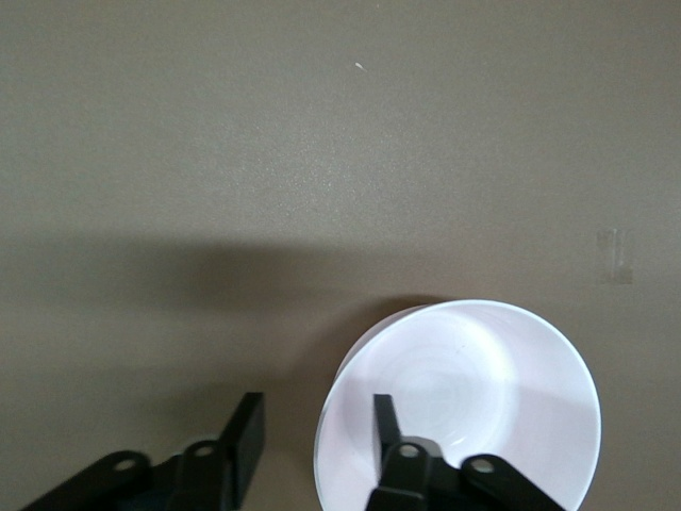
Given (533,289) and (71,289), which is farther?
(533,289)

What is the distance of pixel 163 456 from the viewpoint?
0.185m

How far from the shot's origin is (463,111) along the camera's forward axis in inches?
7.16

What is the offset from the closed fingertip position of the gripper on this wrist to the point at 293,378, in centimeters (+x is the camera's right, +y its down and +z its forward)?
(-1.3, -0.8, 2.4)

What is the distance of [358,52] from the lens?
173 mm

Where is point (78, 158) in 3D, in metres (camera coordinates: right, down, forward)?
(-0.105, -0.040, 0.161)

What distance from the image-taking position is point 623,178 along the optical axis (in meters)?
0.196

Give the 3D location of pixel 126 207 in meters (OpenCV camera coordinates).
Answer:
(-0.088, -0.021, 0.166)

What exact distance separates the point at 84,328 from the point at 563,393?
20.6 cm

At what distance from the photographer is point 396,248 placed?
18.5cm

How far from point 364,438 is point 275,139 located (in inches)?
5.58

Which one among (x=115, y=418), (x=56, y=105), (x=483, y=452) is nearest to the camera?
(x=56, y=105)

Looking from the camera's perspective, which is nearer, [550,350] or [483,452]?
[550,350]

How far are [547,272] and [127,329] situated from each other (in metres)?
0.192

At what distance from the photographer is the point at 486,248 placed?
7.51 inches

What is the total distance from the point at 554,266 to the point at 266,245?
0.136 meters

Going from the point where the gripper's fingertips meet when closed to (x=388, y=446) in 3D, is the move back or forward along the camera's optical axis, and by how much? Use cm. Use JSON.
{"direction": "back", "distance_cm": 4.1}

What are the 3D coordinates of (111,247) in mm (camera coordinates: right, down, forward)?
(-95, -5, 167)

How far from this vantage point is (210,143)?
168mm

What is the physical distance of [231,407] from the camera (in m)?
0.186

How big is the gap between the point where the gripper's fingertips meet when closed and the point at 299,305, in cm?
4.8

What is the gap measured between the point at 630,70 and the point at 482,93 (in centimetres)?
7.4

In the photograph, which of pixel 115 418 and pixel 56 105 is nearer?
pixel 56 105

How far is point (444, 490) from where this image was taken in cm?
10.6

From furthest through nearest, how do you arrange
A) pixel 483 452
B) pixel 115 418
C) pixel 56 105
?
pixel 483 452 > pixel 115 418 > pixel 56 105

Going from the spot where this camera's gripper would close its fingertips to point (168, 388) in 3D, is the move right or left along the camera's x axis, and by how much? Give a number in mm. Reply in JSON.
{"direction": "left", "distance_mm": 66}

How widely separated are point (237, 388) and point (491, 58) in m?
0.185
